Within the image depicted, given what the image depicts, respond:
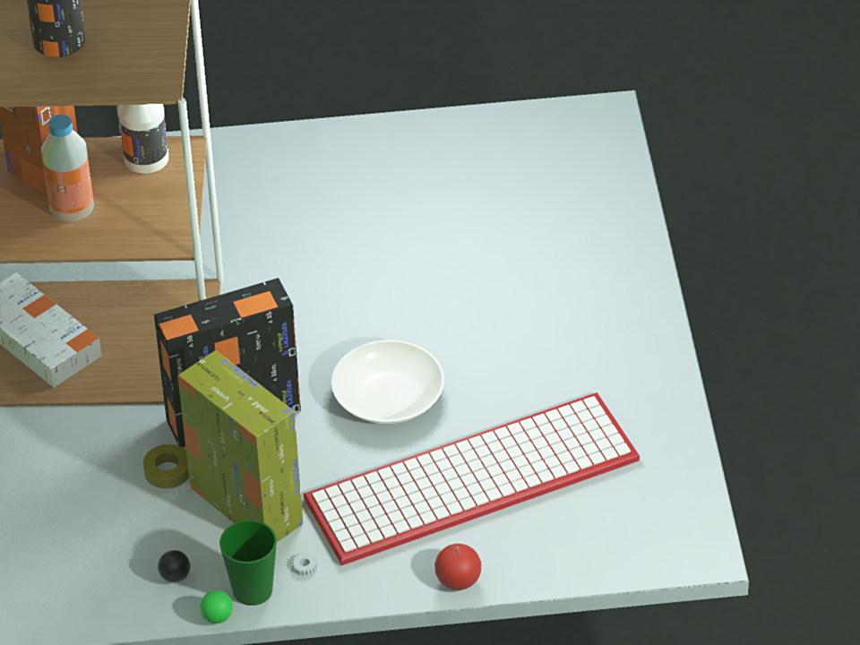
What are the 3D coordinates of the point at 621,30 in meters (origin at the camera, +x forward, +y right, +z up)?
(6.012, 0.353, 0.539)

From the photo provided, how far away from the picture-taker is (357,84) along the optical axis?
233.13 inches

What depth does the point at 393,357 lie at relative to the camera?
4.50 m

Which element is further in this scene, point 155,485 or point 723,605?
point 723,605

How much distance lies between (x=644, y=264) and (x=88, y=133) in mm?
1536

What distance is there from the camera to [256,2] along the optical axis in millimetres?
6093

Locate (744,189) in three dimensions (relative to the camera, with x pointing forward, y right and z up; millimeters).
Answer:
(5702, 550, 233)

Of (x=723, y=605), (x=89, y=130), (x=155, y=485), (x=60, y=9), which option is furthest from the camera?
(x=89, y=130)

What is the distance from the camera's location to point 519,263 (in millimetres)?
4646

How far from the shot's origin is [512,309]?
4.58 meters

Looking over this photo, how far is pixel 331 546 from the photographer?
4270mm

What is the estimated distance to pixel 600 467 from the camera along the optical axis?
4.35 meters

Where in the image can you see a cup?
[250, 560]

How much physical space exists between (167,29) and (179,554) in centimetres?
67.7

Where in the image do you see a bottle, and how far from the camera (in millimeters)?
(143,137), 4340 millimeters

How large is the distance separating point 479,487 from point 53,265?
0.76 meters

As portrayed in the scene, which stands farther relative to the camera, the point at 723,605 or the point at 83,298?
the point at 723,605

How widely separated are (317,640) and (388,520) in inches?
30.19

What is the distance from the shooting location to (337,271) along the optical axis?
15.232 ft
